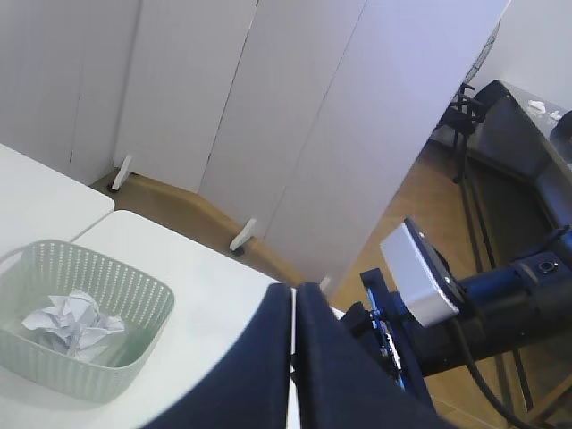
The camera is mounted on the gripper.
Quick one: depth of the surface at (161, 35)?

The surface at (161, 35) lies at roughly 1.816 meters from the camera.

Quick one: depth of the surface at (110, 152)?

The surface at (110, 152) lies at roughly 2.093 meters from the camera.

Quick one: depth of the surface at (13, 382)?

The surface at (13, 382) lies at roughly 0.511 meters from the camera.

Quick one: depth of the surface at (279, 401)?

The surface at (279, 401) lies at roughly 0.068 meters from the camera.

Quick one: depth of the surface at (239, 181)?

The surface at (239, 181) lies at roughly 2.057 meters from the camera.

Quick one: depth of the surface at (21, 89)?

The surface at (21, 89) lies at roughly 1.355 meters from the camera.

